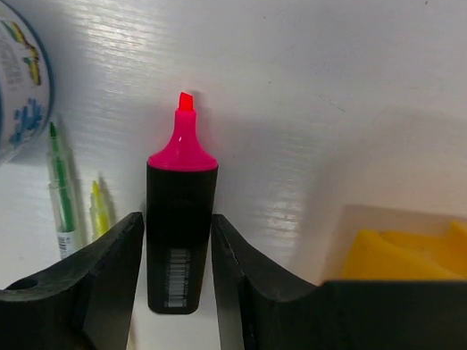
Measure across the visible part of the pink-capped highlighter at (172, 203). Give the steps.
True size ~ 2.6 cm
Opposite edges: (147, 203), (212, 203)
Size in the image = 212 - 147 = 65 px
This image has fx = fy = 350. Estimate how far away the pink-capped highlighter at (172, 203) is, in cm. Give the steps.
Distance from the camera = focal length * true size / size in the image = 350 * 2.6 / 65 = 14.0 cm
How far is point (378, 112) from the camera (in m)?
0.138
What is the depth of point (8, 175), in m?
0.146
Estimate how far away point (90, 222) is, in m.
0.154
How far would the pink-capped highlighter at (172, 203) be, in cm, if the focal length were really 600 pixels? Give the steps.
Distance from the camera = focal length * true size / size in the image = 600 * 2.6 / 65 = 24.0 cm
